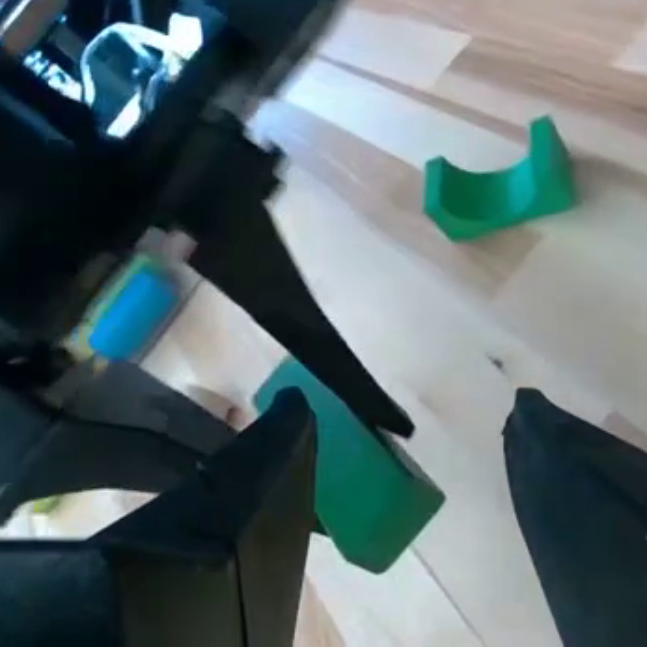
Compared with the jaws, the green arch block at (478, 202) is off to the right.
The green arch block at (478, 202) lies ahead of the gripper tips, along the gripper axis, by 0.18 meters.
